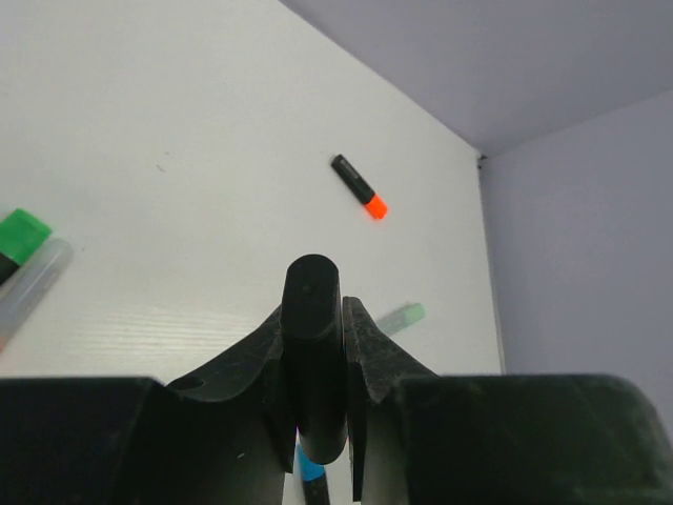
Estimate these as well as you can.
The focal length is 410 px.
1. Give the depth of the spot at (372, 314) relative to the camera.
0.534 m
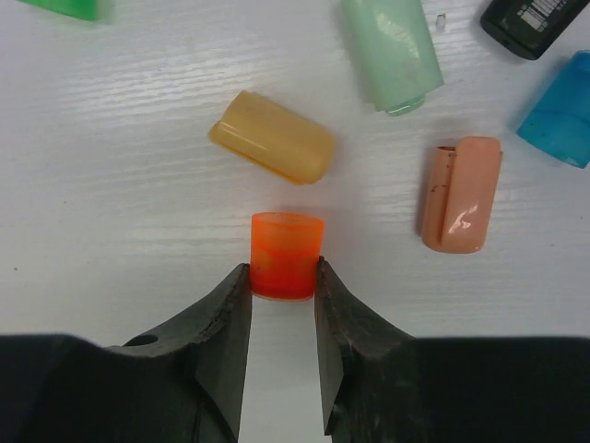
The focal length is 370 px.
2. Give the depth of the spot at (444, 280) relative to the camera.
0.155 m
